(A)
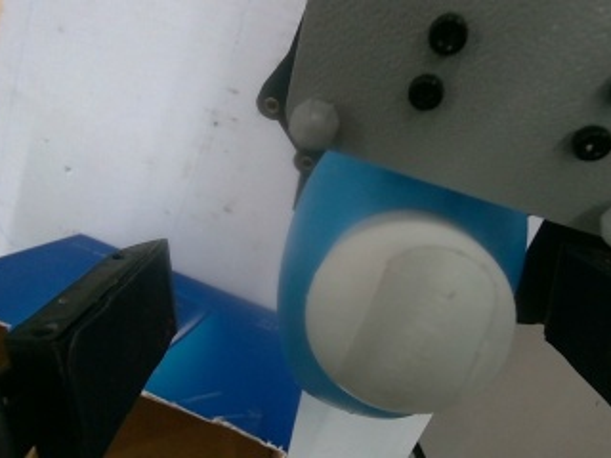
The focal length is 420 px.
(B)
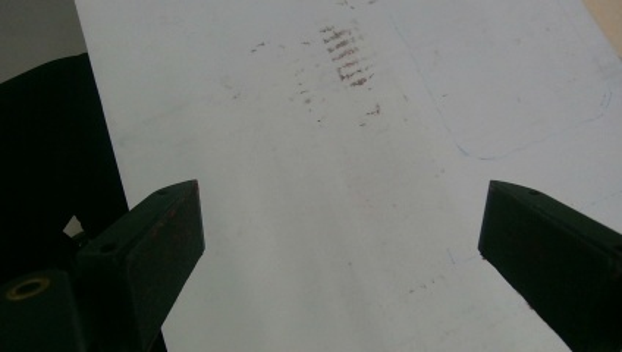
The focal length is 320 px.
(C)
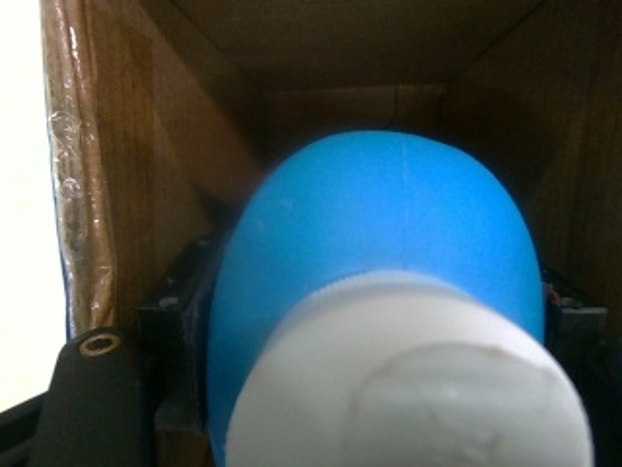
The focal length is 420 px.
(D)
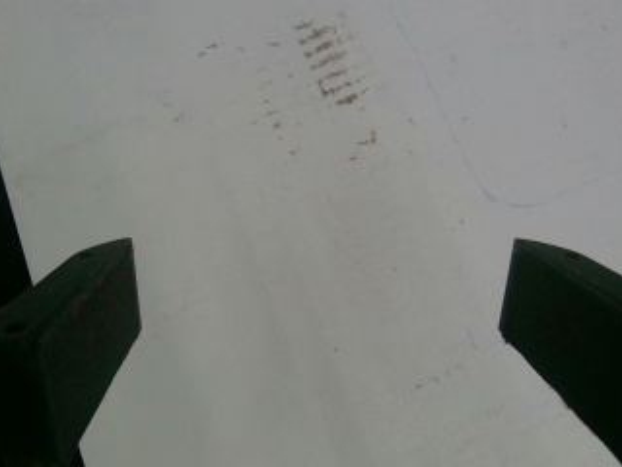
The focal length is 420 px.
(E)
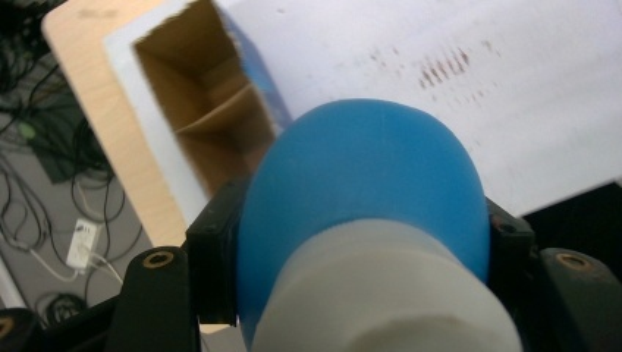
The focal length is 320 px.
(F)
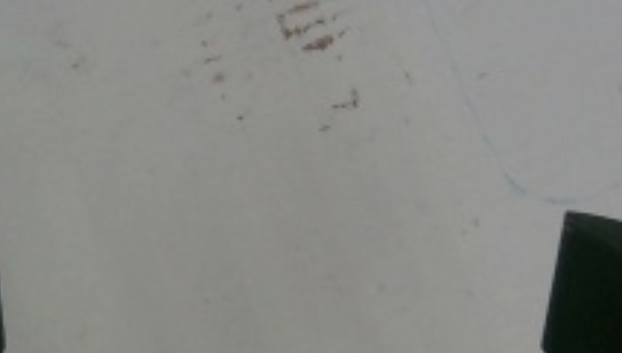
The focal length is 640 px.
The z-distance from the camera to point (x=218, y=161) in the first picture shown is 37 cm.
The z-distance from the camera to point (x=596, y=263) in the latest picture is 9 cm.
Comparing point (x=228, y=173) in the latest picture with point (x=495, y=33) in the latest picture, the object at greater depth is point (x=495, y=33) in the latest picture.
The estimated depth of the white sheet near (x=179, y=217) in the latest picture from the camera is 29 cm.
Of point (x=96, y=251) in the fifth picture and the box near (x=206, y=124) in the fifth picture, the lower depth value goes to the box near (x=206, y=124) in the fifth picture.
